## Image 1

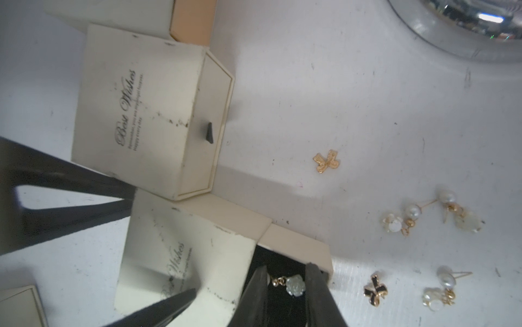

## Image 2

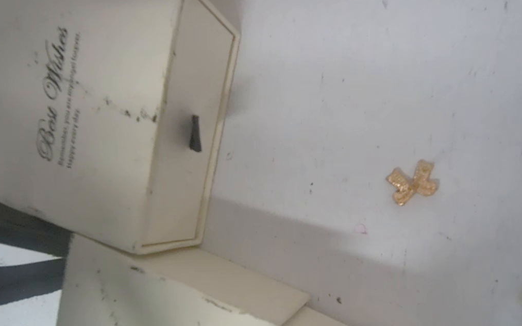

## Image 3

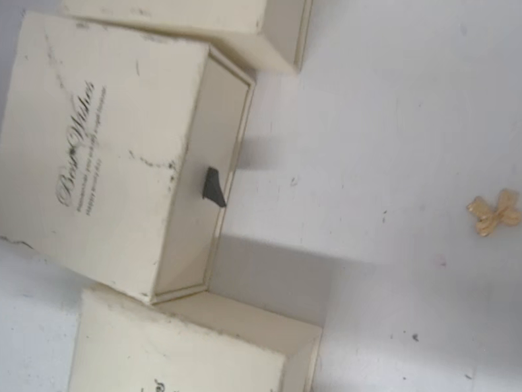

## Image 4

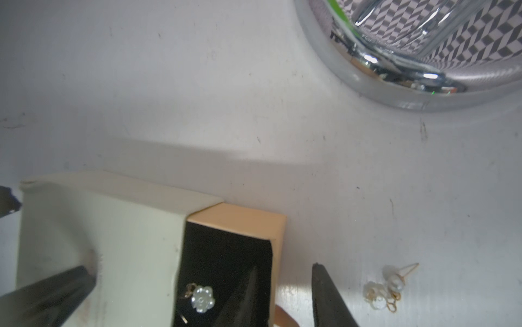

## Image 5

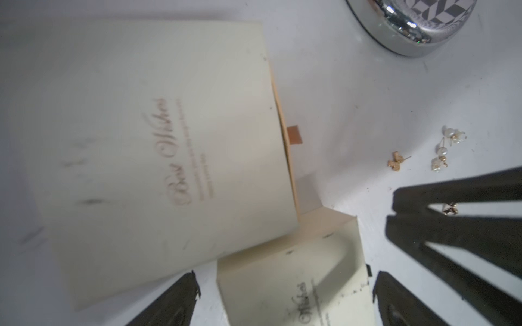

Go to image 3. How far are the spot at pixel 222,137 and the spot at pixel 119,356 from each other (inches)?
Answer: 3.1 in
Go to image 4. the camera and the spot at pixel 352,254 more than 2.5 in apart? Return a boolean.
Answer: True
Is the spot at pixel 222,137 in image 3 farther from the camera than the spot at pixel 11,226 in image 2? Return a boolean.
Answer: True
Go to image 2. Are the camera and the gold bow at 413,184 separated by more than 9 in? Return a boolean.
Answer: False
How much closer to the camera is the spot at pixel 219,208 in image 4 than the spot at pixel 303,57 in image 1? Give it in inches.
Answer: 0.8 in
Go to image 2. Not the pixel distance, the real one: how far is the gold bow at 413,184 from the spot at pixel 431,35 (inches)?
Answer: 1.8 in
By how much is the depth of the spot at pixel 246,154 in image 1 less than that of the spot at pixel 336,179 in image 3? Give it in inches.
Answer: 1.1 in
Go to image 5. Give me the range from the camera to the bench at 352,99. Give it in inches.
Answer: 5.9 in
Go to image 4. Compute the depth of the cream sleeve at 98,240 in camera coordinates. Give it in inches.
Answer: 3.4 in
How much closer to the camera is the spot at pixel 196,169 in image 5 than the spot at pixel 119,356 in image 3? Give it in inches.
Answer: 2.4 in
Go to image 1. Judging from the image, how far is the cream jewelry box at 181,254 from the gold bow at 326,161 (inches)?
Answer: 4.1 in
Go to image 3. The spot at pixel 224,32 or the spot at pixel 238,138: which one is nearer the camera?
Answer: The spot at pixel 224,32
